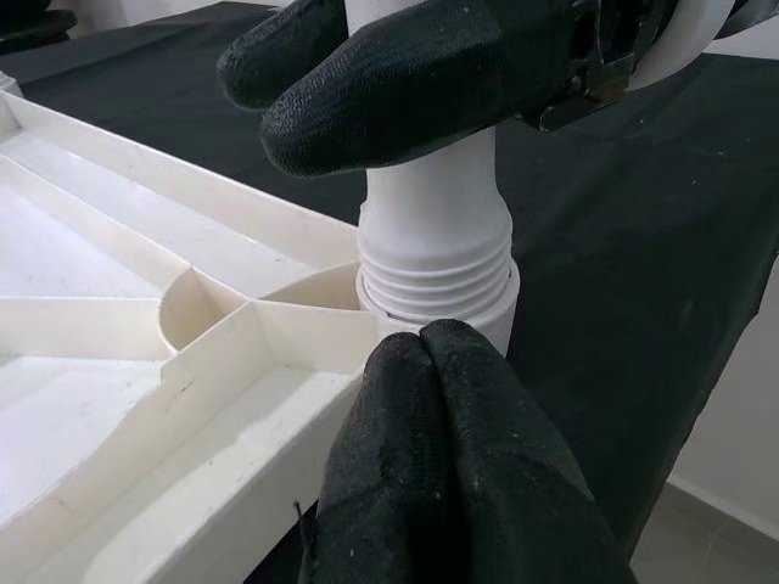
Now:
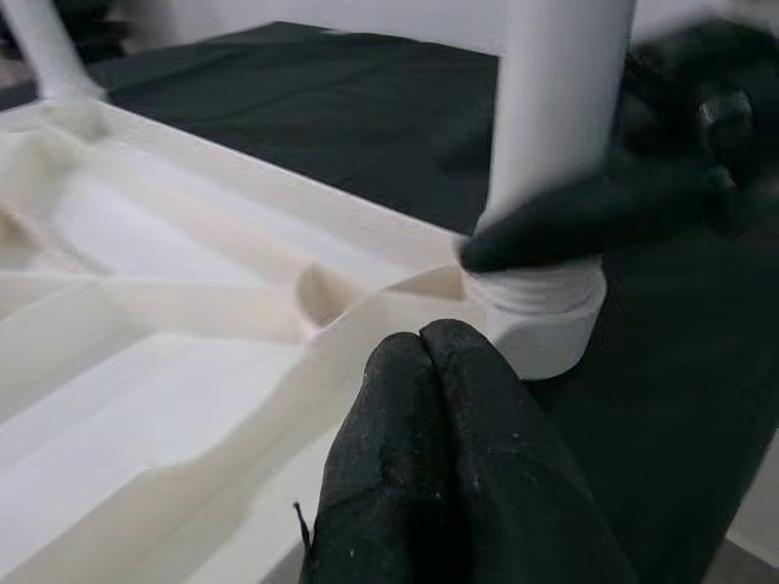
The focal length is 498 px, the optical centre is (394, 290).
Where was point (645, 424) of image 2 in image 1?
[559, 410]
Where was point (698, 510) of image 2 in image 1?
[611, 500]
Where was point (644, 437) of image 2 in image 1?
[558, 425]
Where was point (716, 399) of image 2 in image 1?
[633, 378]
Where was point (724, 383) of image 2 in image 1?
[642, 360]
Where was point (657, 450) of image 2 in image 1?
[571, 439]
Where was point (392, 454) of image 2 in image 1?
on the gripper
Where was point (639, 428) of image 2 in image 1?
[553, 416]
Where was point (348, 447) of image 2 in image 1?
on the gripper
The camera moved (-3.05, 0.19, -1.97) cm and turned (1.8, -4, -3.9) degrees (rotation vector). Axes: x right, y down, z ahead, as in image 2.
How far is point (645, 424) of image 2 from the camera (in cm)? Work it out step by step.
In image 1: (559, 410)
Lens distortion: small
With the camera's turn undone = (559, 410) rotated by (-1.8, 4, 3.9) degrees = (591, 443)
Shift in x = 591 - 645 = -54 px
Pixels from centre = 591 - 394 = 197 px
Depth = (focal length * move right - pixels from centre * move ahead) / shift = (498 * (-3.05) - 197 * (-1.97)) / (-54) = (-1518.9 - (-388.09)) / (-54) = -1130.81 / (-54) = 20.9 cm
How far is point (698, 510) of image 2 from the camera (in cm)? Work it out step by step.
In image 1: (611, 500)
Lens distortion: small
With the camera's turn undone = (611, 500) rotated by (-1.8, 4, 3.9) degrees = (641, 542)
Shift in x = 641 - 698 = -57 px
Pixels from centre = 641 - 394 = 247 px
Depth = (focal length * move right - pixels from centre * move ahead) / shift = (498 * (-3.05) - 247 * (-1.97)) / (-57) = (-1518.9 - (-486.59)) / (-57) = -1032.31 / (-57) = 18.1 cm
